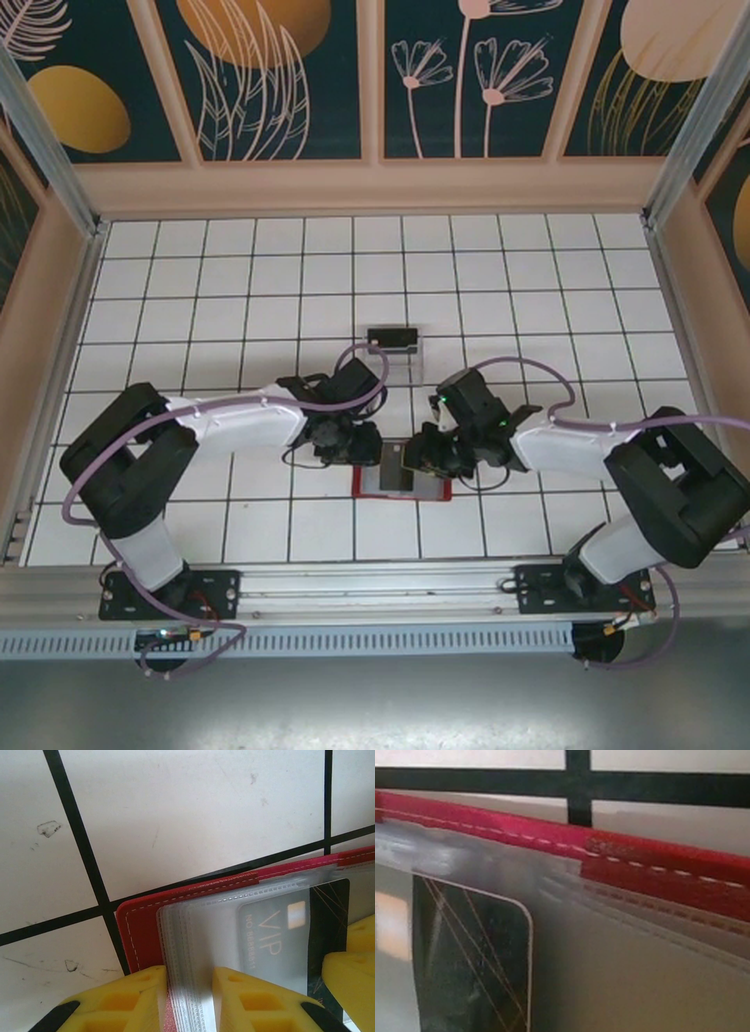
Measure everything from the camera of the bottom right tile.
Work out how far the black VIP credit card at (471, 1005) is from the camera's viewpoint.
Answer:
That's 88 millimetres.
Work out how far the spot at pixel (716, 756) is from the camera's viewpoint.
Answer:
That's 66 millimetres.
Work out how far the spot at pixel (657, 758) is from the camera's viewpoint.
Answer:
That's 70 millimetres.
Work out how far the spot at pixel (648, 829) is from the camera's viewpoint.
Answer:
That's 73 millimetres.
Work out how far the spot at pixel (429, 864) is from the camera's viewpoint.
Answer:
That's 87 millimetres.
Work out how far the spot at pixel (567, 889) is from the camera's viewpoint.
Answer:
That's 78 millimetres.
